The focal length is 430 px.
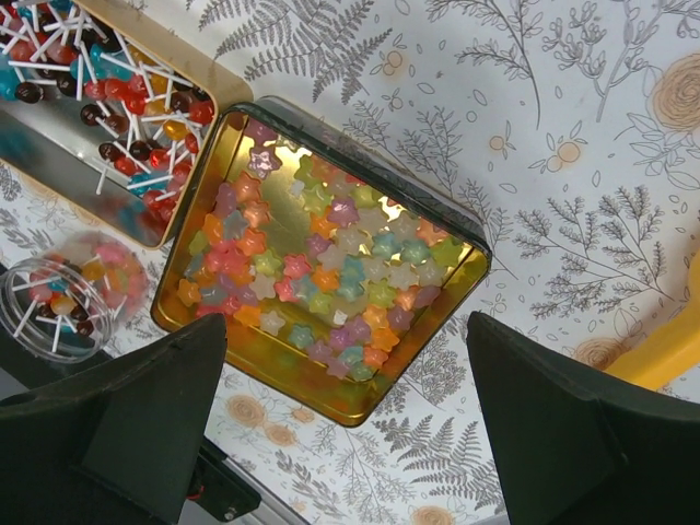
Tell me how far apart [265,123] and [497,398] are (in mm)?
176

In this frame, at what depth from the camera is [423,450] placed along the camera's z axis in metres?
0.385

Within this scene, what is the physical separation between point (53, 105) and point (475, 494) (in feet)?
1.549

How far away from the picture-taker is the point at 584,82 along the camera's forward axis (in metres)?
0.237

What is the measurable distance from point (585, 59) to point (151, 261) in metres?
0.329

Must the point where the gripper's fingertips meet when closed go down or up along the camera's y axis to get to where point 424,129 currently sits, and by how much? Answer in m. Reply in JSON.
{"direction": "up", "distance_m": 0.104}

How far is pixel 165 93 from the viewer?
0.270 m

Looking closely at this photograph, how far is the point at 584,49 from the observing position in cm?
23.0

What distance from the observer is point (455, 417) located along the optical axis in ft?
1.184

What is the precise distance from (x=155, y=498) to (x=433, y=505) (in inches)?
15.31

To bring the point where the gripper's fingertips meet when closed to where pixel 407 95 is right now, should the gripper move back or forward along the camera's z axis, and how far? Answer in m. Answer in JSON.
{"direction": "forward", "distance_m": 0.107}

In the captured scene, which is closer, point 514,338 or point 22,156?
point 514,338

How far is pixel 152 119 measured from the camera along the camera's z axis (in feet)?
0.869

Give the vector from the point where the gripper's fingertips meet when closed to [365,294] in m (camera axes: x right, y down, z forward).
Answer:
(0.013, 0.001, 0.166)

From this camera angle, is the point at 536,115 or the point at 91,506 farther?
the point at 536,115

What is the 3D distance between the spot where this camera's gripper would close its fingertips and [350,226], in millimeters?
151

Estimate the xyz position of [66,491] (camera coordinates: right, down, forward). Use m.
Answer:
(-0.045, 0.035, 0.067)

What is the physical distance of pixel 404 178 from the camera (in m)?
0.262

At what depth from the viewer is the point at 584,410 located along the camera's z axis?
75mm

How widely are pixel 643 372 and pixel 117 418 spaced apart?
0.302 metres

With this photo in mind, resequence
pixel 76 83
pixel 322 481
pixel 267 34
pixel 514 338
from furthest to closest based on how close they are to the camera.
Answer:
pixel 322 481 → pixel 76 83 → pixel 267 34 → pixel 514 338

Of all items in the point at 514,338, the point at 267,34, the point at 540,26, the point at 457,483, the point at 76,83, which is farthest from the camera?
the point at 457,483

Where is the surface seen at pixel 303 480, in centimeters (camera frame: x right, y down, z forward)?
(-4.8, 21.7, 43.4)

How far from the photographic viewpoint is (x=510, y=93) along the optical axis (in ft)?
0.808

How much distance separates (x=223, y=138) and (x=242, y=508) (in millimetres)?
404

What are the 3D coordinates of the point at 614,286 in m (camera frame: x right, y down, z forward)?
(0.177, 0.012, 0.286)
